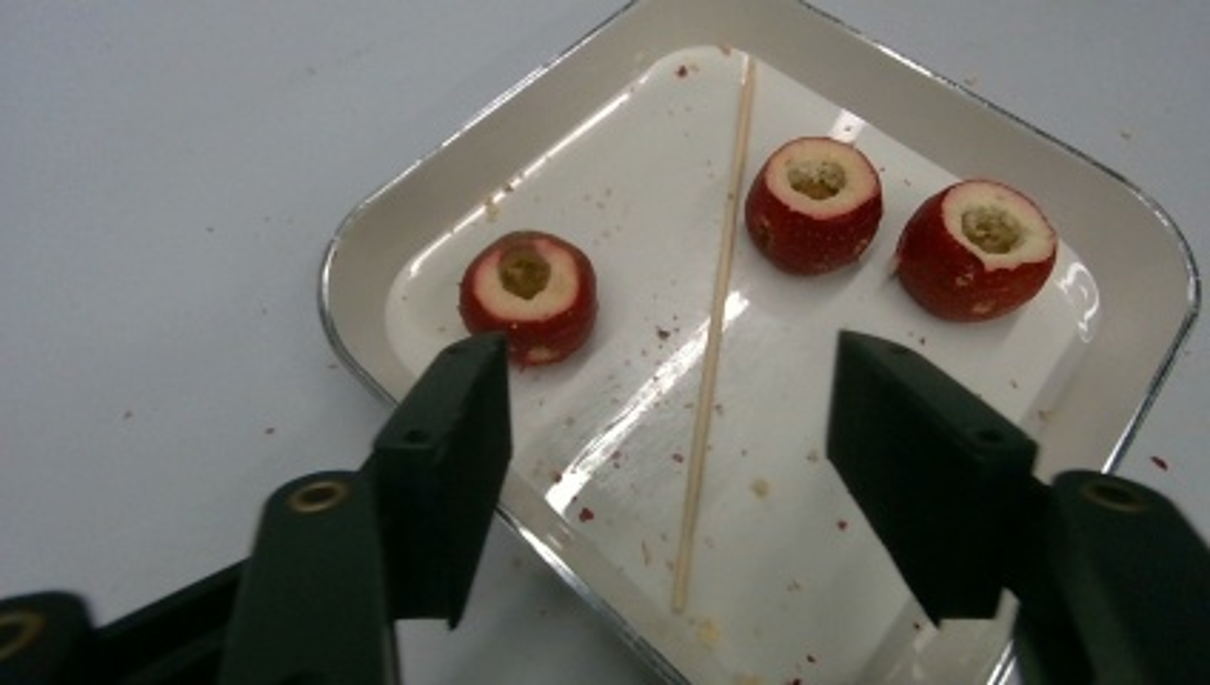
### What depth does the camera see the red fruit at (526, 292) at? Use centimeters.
12.9

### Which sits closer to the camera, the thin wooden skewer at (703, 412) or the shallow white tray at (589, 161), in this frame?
thin wooden skewer

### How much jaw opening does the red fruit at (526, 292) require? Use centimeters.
2.7

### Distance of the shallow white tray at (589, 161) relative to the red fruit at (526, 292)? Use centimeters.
5.2

